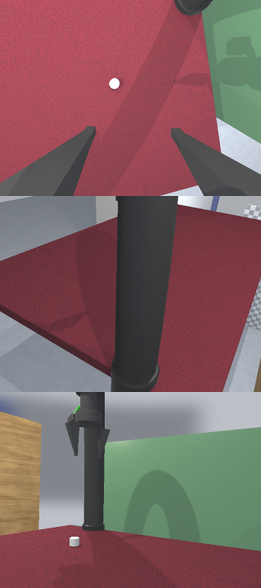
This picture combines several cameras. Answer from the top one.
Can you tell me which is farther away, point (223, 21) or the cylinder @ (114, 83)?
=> point (223, 21)
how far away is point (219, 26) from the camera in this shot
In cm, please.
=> 58.9 cm
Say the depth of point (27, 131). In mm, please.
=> 386 mm
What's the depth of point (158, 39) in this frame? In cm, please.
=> 33.3 cm
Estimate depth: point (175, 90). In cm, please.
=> 37.4 cm
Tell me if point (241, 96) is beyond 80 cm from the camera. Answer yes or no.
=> no
